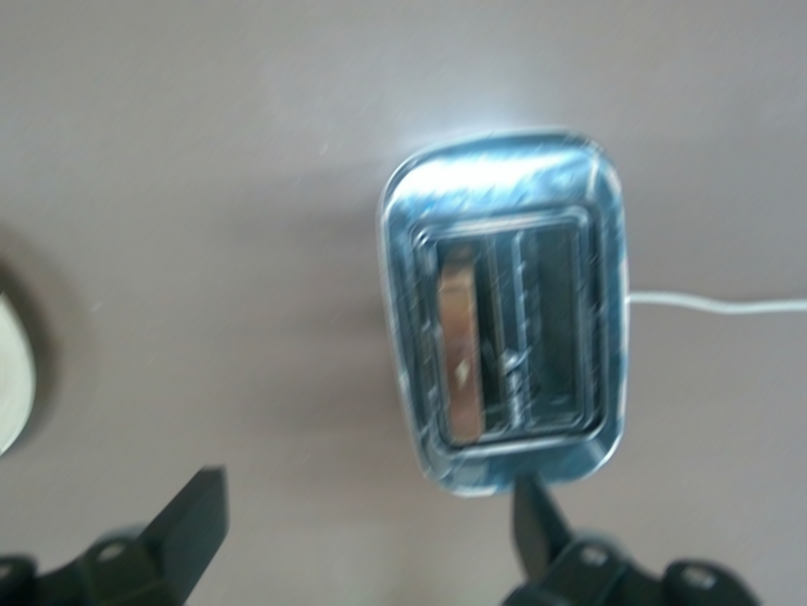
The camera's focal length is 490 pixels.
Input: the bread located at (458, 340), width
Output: 0.8 inches
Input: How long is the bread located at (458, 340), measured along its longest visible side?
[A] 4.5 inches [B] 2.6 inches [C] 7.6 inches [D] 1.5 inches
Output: A
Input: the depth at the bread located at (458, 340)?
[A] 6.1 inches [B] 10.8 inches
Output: B
